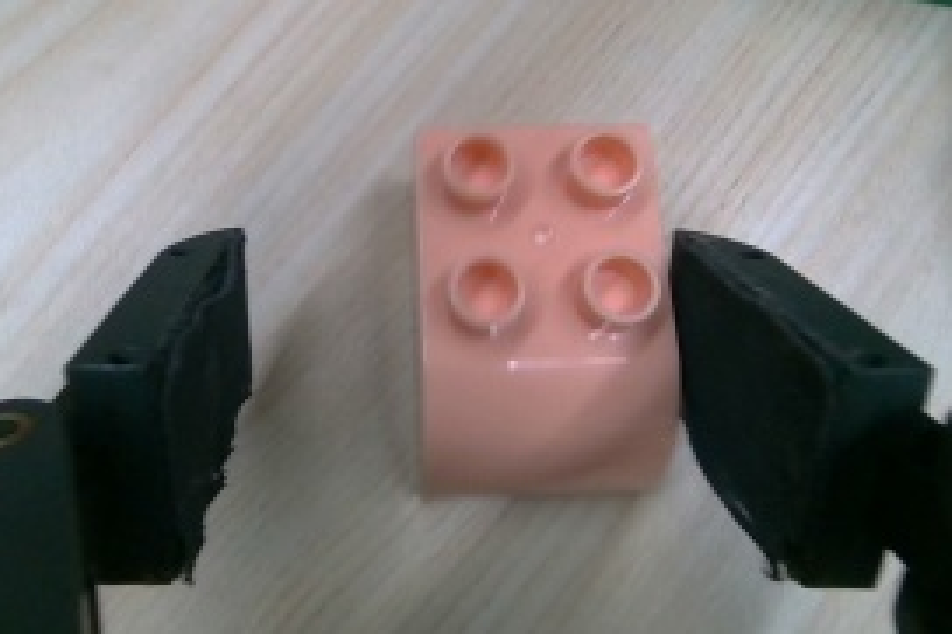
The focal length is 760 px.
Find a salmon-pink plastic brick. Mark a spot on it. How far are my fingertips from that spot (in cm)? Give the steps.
Where the fingertips would meet: at (455, 299), depth ≈ 11.4 cm
Salmon-pink plastic brick: at (544, 253), depth ≈ 8.7 cm
Forward = object depth - fingertip depth = 8.7 - 11.4 = -2.7 cm
Right of the fingertips ≈ 0.8 cm
Down from the fingertips ≈ -0.7 cm
Straight-line distance = sqrt(forward^2 + right^2 + down^2) = sqrt((-2.7)^2 + 0.8^2 + (-0.7)^2) = 2.9 cm
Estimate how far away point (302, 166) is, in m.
0.12
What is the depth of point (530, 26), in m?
0.13
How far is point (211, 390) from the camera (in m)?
0.08
